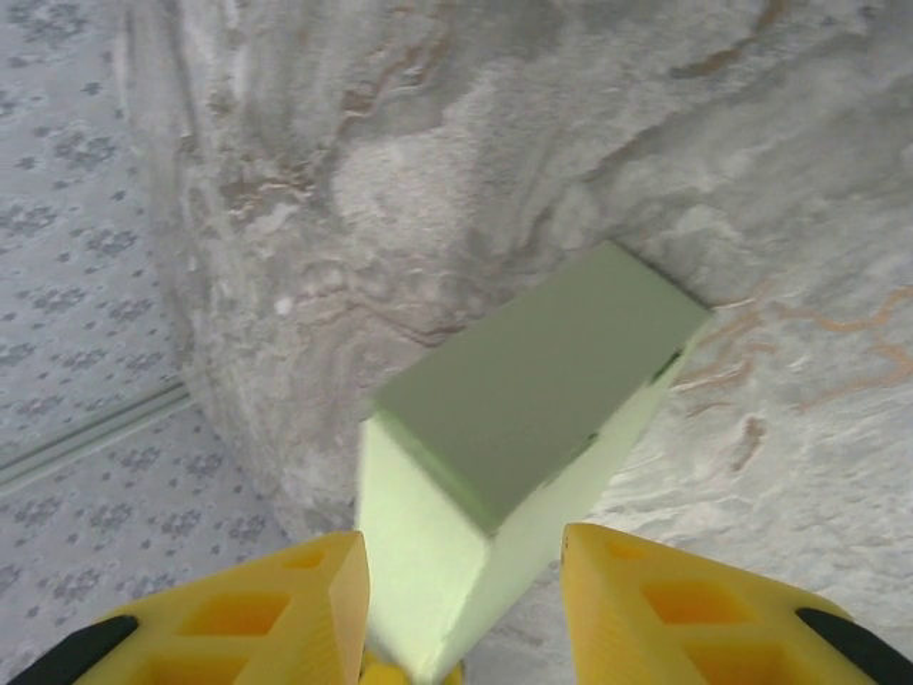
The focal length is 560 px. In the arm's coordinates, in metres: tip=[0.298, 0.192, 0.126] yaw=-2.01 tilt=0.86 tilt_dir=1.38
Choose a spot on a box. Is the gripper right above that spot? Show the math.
Box: at (514, 414)
Where the gripper would land: (763, 306)
Error right in the image ≈ -0.021 m
Error up in the image ≈ -0.005 m
Image right, in the arm's axes = (cos(yaw), sin(yaw)) = (cos(-2.01), sin(-2.01)) = (-0.425, -0.905)
Image up, in the arm's axes = (-sin(yaw), cos(yaw)) = (0.905, -0.425)
Move = error right · image right + error up · image up = -0.021 · (-0.425, -0.905) + (-0.005) · (0.905, -0.425) = (0.004, 0.021) m
New position = tip + move = (0.298, 0.192) + (0.004, 0.021) = (0.302, 0.213) m
Distance to move = √(0.004² + 0.021²) = 0.021 m
Lined up (within 0.02 m)? 0.021 ≥ 0.02, so no
